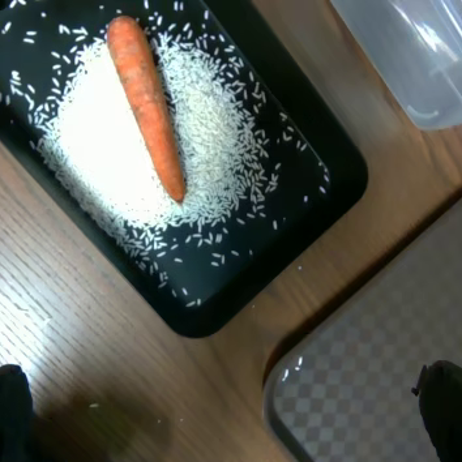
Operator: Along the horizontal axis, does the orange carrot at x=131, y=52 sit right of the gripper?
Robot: No
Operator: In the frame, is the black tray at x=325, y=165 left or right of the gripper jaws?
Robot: Right
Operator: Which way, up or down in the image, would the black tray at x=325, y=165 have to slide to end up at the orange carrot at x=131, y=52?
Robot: Up
